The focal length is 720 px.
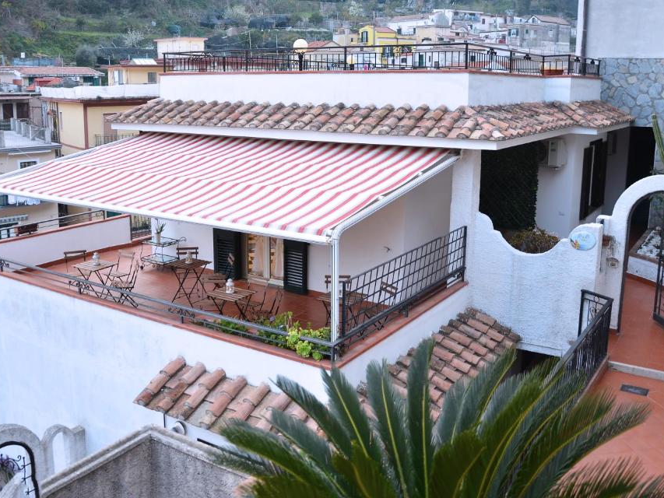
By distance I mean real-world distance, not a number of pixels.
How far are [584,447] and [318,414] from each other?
2.74 metres

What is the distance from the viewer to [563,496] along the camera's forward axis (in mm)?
6821

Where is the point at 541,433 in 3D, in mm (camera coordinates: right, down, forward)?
(2080, 1837, 7145)

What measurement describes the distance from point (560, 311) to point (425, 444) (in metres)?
8.19

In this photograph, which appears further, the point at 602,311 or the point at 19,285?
the point at 19,285

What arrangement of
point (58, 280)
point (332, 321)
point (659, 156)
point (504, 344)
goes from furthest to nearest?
point (659, 156) → point (58, 280) → point (504, 344) → point (332, 321)

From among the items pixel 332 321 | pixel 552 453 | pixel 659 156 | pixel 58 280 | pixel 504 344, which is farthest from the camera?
pixel 659 156

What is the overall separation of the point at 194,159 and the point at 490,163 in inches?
271

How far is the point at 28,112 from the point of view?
5183 cm

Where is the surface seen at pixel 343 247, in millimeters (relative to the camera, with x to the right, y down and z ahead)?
(264, -44, 16253)

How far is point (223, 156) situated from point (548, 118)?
292 inches

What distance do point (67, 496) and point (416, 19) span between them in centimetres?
7048

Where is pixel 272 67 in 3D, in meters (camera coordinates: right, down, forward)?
(-1.69, -5.11, 20.14)

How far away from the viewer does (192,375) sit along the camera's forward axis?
12.7m

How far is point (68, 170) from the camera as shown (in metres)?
16.3

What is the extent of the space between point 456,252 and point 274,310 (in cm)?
408

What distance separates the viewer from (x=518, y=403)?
6618mm

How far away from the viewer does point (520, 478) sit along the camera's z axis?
695 cm

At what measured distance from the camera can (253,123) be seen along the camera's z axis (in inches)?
636

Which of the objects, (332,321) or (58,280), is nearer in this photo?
(332,321)

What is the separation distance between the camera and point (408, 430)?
760cm

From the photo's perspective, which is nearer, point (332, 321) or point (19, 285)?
point (332, 321)

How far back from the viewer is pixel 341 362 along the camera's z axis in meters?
11.3
